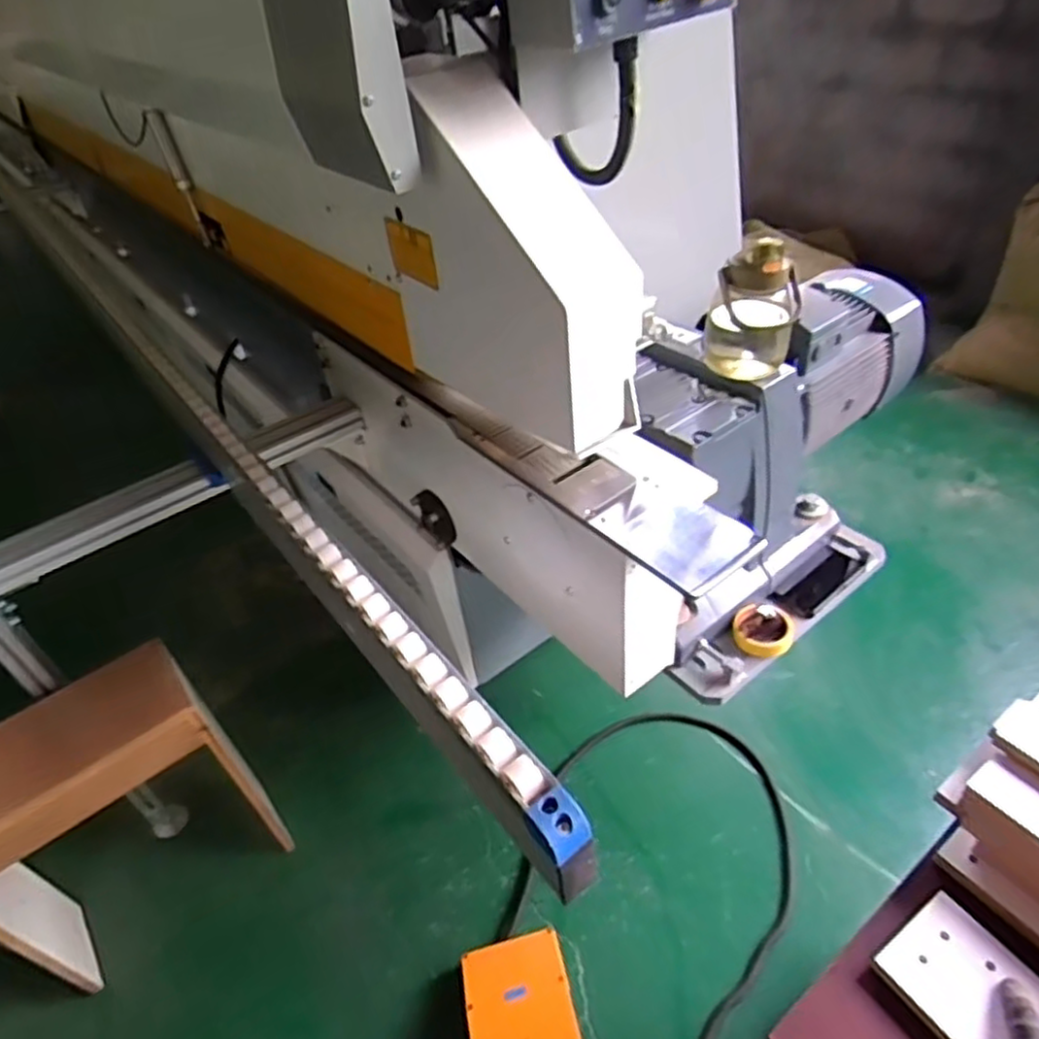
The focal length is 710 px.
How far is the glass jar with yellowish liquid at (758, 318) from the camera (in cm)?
99.6
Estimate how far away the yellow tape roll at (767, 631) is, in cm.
118.8
